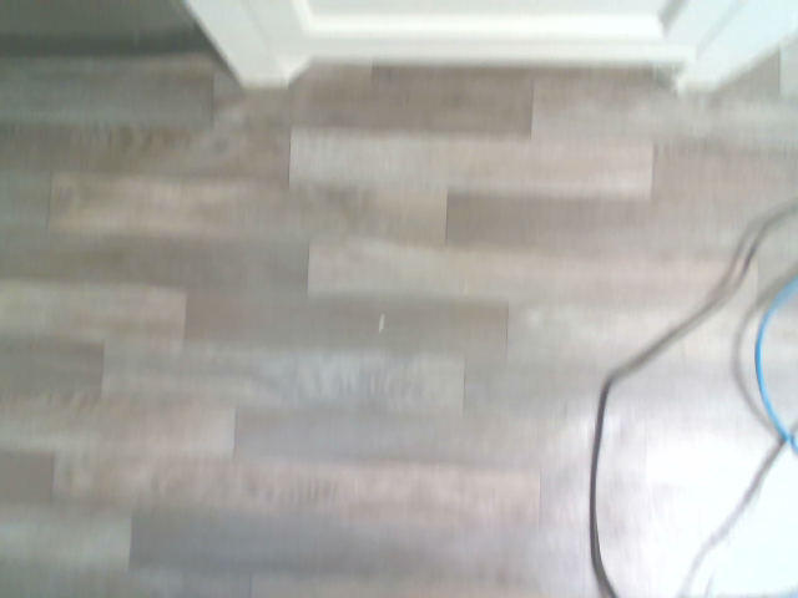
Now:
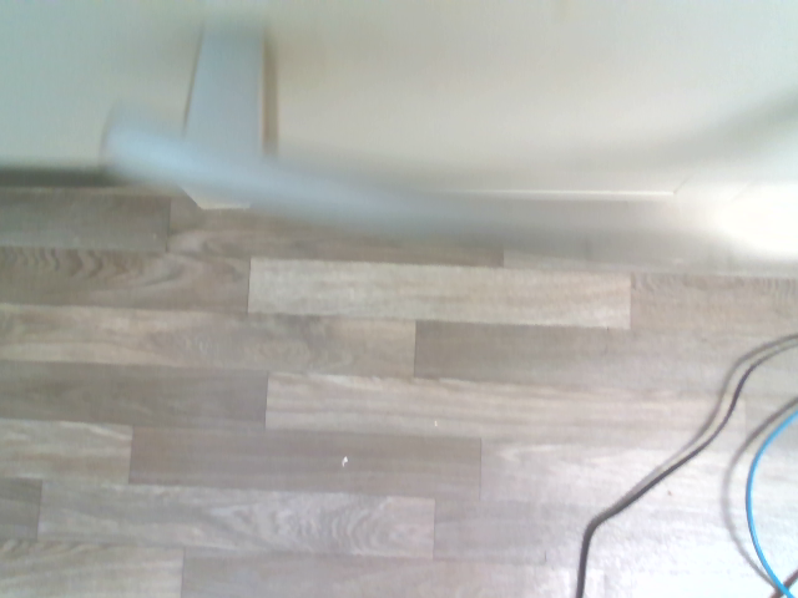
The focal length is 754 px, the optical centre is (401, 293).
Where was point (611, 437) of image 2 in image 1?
[630, 299]
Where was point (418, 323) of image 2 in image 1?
[449, 193]
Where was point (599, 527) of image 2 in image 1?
[616, 381]
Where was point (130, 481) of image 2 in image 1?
[185, 343]
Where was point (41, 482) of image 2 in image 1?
[103, 344]
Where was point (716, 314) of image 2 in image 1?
[733, 183]
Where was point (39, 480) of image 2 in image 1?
[101, 341]
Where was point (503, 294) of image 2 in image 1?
[530, 166]
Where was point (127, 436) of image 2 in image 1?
[181, 302]
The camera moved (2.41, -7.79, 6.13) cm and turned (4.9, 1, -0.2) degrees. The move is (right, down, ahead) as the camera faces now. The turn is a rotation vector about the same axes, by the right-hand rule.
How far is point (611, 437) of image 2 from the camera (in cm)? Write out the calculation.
Same point in image 1: (630, 299)
Lens distortion: small
Without the rotation = (630, 299) rotated by (-4.9, -1, 0.2) degrees = (617, 364)
Disparity in y = 364 − 437 = -73 px
Pixels from centre = 364 − 293 = 71 px
Depth = (focal length × move down − pixels from centre × move ahead) ÷ disparity = (754 × (-7.79) − 71 × 6.13) ÷ (-73) = (-5873.66 − 435.23) ÷ (-73) = -6308.89 ÷ (-73) = 86.4 cm
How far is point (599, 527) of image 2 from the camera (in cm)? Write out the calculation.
Same point in image 1: (616, 381)
Lens distortion: small
Without the rotation = (616, 381) rotated by (-4.9, -1, 0.2) degrees = (604, 447)
Disparity in y = 447 − 527 = -80 px
Pixels from centre = 447 − 293 = 154 px
Depth = (focal length × move down − pixels from centre × move ahead) ÷ disparity = (754 × (-7.79) − 154 × 6.13) ÷ (-80) = (-5873.66 − 944.02) ÷ (-80) = -6817.68 ÷ (-80) = 85.2 cm
